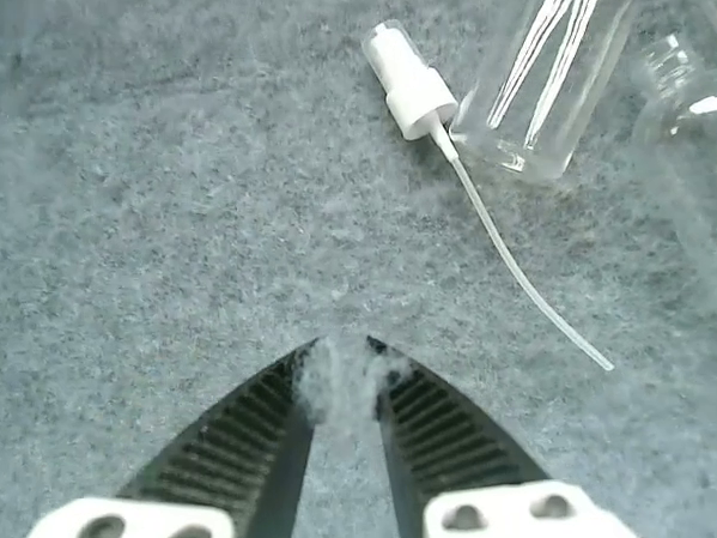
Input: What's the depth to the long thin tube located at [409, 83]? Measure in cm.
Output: Maybe 19 cm.
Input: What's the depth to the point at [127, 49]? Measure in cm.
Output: Maybe 24 cm.
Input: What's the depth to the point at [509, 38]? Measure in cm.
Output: Maybe 21 cm.
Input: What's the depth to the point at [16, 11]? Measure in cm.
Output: Maybe 25 cm.
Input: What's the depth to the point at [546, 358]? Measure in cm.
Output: Maybe 21 cm.
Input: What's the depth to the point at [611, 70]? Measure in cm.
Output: Maybe 20 cm.
